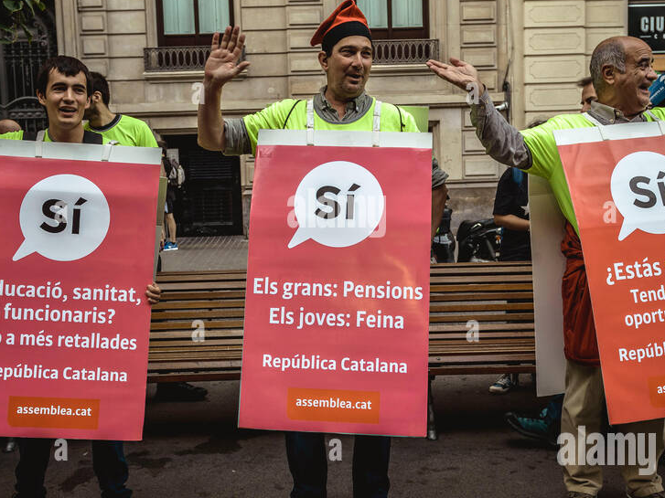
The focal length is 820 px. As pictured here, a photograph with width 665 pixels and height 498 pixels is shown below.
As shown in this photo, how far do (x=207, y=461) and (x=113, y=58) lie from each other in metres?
11.8

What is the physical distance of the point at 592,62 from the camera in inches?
152

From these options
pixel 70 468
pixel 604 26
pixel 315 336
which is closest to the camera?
pixel 315 336

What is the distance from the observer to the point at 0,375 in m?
3.52

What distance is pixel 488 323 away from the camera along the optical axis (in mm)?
5351

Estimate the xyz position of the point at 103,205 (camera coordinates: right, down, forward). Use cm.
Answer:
(-99, -19, 358)

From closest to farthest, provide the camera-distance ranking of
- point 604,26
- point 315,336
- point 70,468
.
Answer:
point 315,336 → point 70,468 → point 604,26

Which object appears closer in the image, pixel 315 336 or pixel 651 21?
pixel 315 336

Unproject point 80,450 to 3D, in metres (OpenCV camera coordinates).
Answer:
(-1.53, 1.22, 5.00)

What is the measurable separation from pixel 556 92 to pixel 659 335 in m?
12.2

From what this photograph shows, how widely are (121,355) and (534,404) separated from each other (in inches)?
121

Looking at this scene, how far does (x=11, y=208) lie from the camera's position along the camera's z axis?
11.6 feet

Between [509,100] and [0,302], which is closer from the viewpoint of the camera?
[0,302]

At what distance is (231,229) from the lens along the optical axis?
1565 cm

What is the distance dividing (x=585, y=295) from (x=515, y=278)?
70.0 inches

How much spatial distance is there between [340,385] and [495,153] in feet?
3.87

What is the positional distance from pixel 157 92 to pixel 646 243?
1260 cm

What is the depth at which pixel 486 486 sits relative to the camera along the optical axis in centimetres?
426

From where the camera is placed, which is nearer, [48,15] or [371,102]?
[371,102]

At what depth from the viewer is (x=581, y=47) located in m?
14.9

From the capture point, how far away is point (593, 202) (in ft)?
11.6

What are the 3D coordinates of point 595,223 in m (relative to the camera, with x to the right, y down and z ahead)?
(1.13, -0.11, 3.53)

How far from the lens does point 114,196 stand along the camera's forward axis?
11.8 ft
